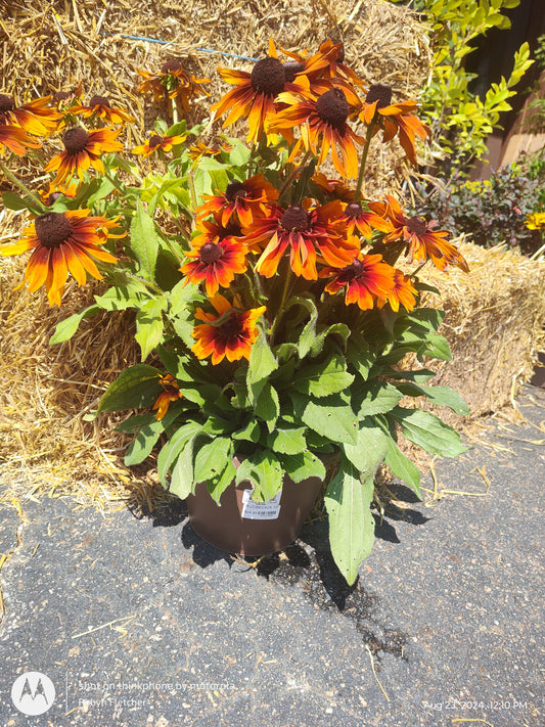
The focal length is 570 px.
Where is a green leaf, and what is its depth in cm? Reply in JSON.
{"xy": [350, 518], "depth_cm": 83.5}
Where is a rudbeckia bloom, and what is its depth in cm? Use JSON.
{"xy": [301, 239], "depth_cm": 62.7}
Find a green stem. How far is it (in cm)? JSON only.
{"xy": [364, 158], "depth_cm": 69.5}
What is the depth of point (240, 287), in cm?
78.4
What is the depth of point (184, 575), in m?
0.89
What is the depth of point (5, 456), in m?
1.09
